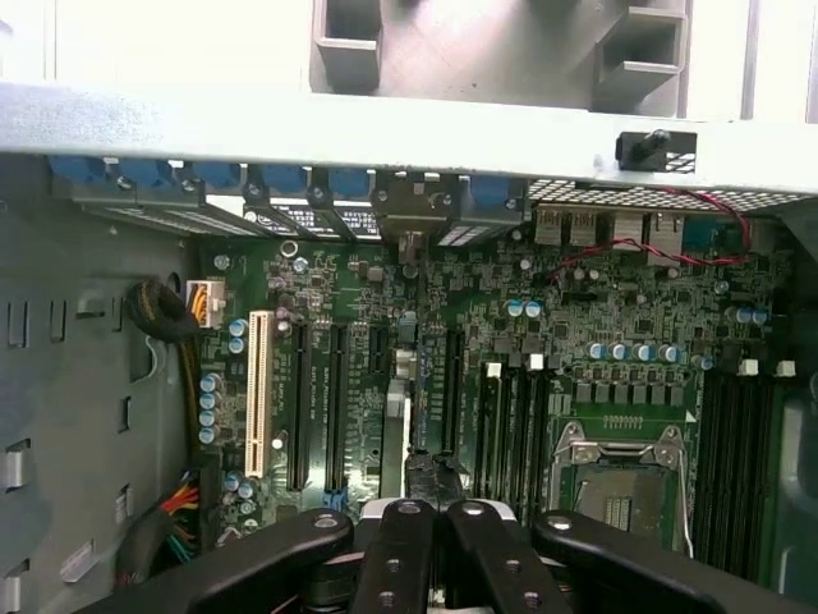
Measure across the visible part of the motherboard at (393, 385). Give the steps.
Real span: about 27.2 cm
Edges: (202, 381), (703, 392)
Span in the image = sqrt((703 - 202)^2 + (392 - 381)^2) = 501 px
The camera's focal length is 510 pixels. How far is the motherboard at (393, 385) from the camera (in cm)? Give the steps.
Distance = focal length * real span / span in the image = 510 * 27.2 / 501 = 27.7 cm
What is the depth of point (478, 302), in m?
0.271
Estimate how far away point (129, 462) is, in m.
0.216
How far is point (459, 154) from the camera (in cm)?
11.8
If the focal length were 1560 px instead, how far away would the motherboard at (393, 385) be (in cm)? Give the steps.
Distance = focal length * real span / span in the image = 1560 * 27.2 / 501 = 84.7 cm
